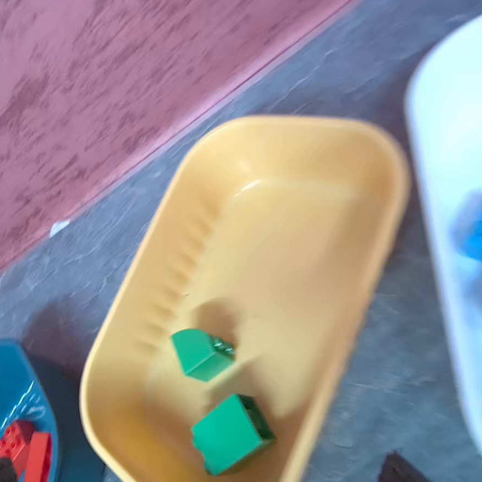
1. In a smallest-to-largest lineup, would putting the green lego near 233,435 before the yellow tub near 266,245 be a mistake?
No
2. When sorting by increasing size, is it an error if the yellow tub near 266,245 comes earlier than the green lego near 233,435?
Yes
